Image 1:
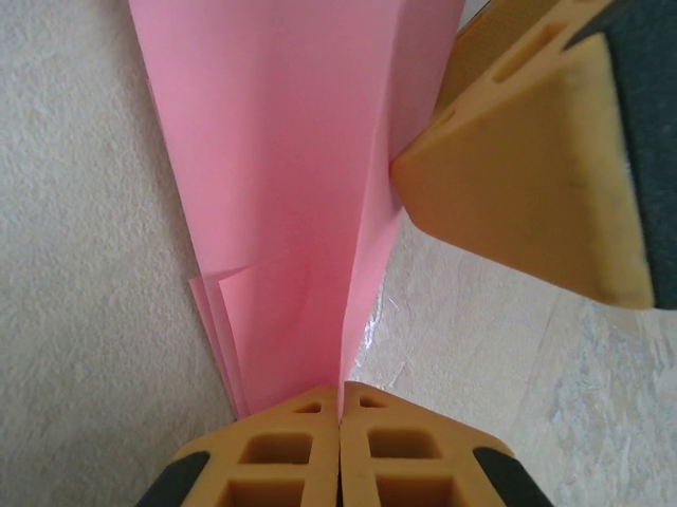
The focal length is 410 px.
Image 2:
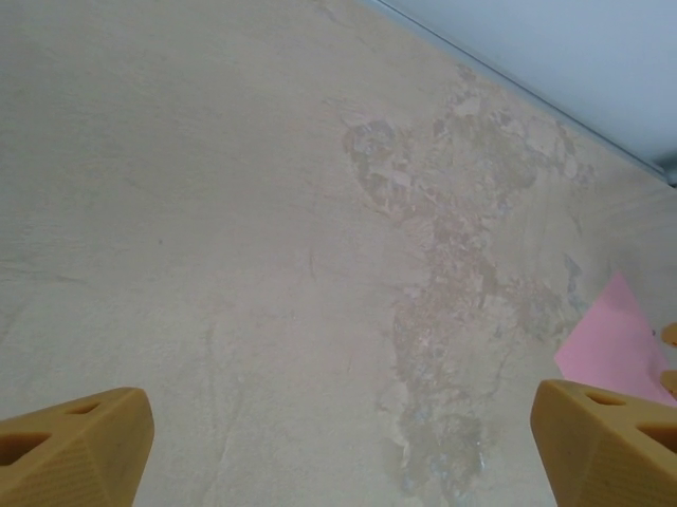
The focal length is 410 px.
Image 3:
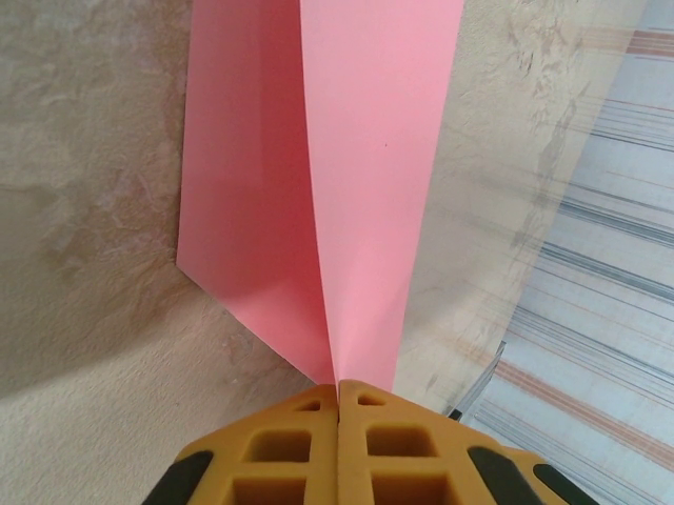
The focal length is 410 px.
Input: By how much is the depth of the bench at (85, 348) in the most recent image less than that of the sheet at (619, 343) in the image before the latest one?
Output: 35.0cm
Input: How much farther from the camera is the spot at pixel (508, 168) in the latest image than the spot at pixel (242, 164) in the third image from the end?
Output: 19.4cm
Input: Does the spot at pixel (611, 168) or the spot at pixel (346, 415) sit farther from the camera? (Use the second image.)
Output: the spot at pixel (611, 168)
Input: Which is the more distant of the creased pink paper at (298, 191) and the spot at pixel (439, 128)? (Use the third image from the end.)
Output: the creased pink paper at (298, 191)
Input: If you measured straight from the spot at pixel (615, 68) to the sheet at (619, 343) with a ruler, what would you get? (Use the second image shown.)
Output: 34.3cm
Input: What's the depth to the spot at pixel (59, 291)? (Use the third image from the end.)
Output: 7.0cm
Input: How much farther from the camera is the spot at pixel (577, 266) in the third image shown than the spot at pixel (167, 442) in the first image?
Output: 52.8cm
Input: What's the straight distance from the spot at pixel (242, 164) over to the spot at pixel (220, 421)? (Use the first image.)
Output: 5.4cm
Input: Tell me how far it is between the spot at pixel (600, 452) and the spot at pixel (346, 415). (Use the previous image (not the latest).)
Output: 18.2cm
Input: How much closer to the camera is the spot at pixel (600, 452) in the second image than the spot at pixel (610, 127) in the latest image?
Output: 47.5cm
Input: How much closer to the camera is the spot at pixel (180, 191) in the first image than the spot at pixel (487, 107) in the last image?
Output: 12.4cm
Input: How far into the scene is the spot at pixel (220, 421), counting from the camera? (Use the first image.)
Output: 8.3cm
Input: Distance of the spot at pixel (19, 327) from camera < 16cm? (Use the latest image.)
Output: yes
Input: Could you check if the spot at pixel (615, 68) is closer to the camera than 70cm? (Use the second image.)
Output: yes
